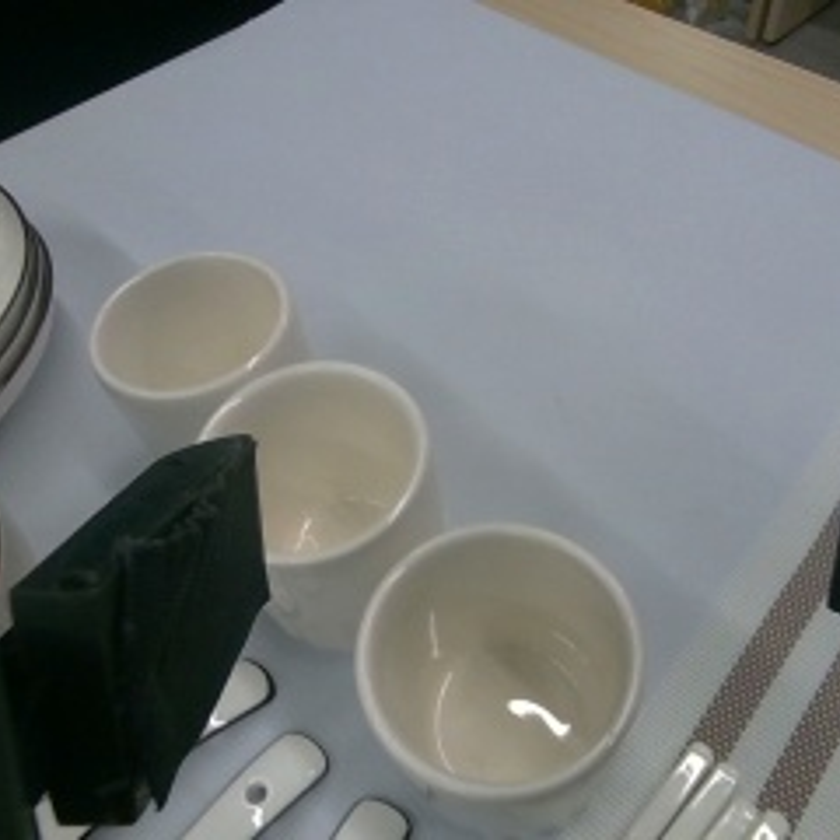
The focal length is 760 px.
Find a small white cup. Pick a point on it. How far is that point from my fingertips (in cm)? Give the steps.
Where the fingertips would meet: pixel (538, 465), depth ≈ 11.2 cm
Small white cup: pixel (498, 642), depth ≈ 22.2 cm
Ahead = object depth - fingertip depth = 22.2 - 11.2 = 11.0 cm
Right of the fingertips ≈ -0.3 cm
Down from the fingertips ≈ 5.8 cm
Distance = √(ahead² + right² + down²) = √(11.0² + (-0.3)² + 5.8²) = 12.4 cm
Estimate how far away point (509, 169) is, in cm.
37.6
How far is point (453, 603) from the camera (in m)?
0.200
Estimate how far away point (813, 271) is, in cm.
32.3
